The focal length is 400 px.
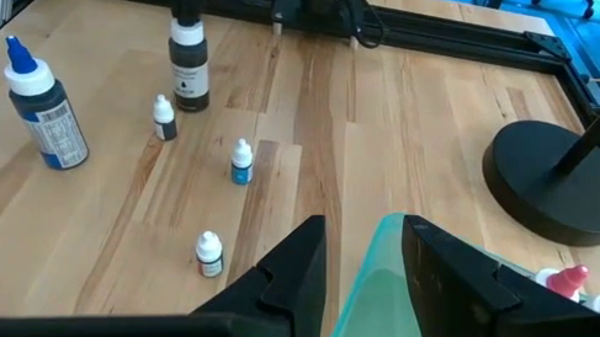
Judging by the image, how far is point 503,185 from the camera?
1.261 feet

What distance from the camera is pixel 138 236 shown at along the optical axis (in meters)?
0.331

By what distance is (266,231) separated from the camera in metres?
0.346

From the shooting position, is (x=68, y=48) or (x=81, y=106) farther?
(x=68, y=48)

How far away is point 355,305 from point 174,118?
0.779 feet

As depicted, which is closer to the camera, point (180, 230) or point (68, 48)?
point (180, 230)

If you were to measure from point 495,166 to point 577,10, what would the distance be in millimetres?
3272

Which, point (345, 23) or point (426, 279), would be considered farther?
point (345, 23)

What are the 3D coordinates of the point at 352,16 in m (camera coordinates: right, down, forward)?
(0.072, -0.205, 0.534)

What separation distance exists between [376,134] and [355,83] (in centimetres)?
9.1

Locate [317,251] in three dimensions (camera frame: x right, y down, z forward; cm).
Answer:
(0.4, 1.7, 8.4)

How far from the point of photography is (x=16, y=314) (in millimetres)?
285

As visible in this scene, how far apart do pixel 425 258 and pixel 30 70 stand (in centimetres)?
31.9

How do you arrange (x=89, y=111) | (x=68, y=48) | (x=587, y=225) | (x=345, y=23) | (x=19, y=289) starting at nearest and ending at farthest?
(x=19, y=289), (x=587, y=225), (x=89, y=111), (x=68, y=48), (x=345, y=23)

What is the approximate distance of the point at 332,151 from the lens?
1.361ft

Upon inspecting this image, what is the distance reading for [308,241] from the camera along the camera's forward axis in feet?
0.286

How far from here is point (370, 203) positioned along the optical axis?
377mm

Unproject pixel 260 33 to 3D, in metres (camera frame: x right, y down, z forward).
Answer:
(-0.052, -0.181, 0.540)

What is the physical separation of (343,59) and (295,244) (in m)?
0.470

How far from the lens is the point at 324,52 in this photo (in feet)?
1.741

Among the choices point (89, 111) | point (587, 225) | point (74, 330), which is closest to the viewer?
point (74, 330)

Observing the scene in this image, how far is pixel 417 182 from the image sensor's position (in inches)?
15.78

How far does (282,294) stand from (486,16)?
71.2 centimetres
